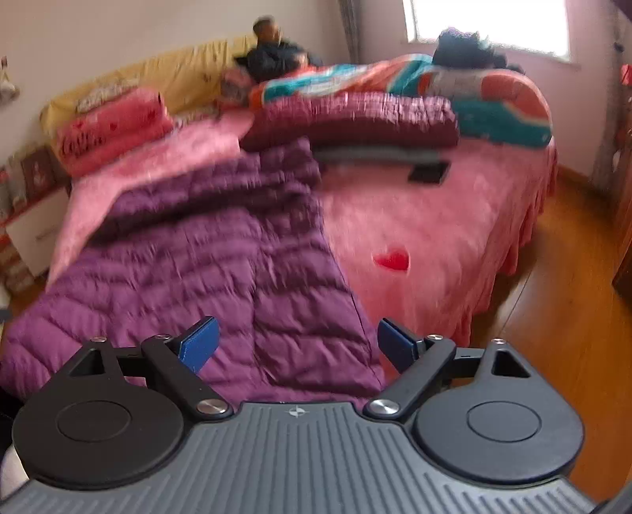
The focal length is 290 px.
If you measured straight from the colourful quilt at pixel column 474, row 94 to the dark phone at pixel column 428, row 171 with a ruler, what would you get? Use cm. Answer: approx 32.8 cm
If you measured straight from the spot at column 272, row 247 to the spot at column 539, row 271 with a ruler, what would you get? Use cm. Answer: approx 103.3 cm
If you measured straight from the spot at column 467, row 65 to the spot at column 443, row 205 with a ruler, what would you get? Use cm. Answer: approx 58.8 cm
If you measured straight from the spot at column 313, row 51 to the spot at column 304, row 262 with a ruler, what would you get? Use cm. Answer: approx 250.6 cm
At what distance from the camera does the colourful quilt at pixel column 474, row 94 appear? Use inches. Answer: About 22.1 in from the camera.
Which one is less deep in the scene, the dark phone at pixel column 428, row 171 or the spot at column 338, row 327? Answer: The closer one is the spot at column 338, row 327.
